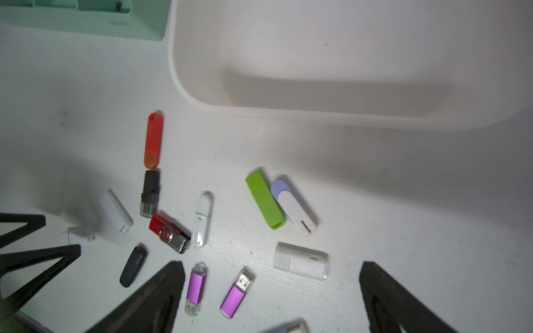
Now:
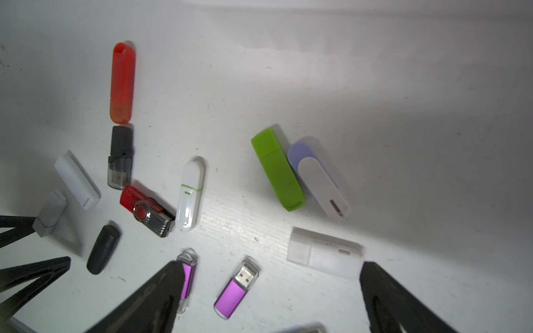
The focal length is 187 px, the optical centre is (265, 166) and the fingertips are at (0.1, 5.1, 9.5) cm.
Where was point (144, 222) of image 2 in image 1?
[167, 242]
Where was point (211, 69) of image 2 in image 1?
[217, 130]
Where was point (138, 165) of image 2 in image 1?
[163, 199]
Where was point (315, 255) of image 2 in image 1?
[293, 262]
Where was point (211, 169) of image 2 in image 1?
[217, 200]
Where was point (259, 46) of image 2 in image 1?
[249, 115]
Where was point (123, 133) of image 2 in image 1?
[153, 175]
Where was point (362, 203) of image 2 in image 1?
[324, 222]
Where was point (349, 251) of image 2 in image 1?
[317, 258]
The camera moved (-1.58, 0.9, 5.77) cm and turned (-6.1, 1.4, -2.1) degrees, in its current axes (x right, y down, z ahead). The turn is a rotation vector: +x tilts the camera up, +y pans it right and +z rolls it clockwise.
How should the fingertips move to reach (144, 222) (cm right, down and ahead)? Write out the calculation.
Same point in image 1: (167, 242)
Lens distortion: small
Corrected for the turn = (167, 242) rotated by (6.1, -1.4, 2.1) degrees = (162, 217)
Shift in x = 162 - 144 = 18 px
Pixels from centre = 162 - 265 = -103 px
Depth = (focal length * move right - pixels from centre * move ahead) / shift = (187 * (-1.58) - (-103) * 5.77) / 18 = (-295.46 - (-594.31)) / 18 = 298.85 / 18 = 16.6 cm
Right of the camera ~ -10.8 cm
Down from the camera ~ 4.7 cm
Offset = (right, down, depth) - fingertips = (-10.8, 4.7, 16.6) - (0.1, 5.1, 9.5) = (-10.9, -0.4, 7.1) cm
Between the fingers? no
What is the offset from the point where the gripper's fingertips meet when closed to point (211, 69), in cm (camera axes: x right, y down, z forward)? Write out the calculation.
Same point in image 1: (217, 130)
Lens distortion: small, but non-square pixels can throw off triangulation
Depth by eye ~ 14.7 cm
Right of the camera ~ -4.2 cm
Down from the camera ~ -7.1 cm
Offset = (right, down, depth) - fingertips = (-4.2, -7.1, 14.7) - (0.1, 5.1, 9.5) = (-4.3, -12.2, 5.2) cm
Between the fingers? no
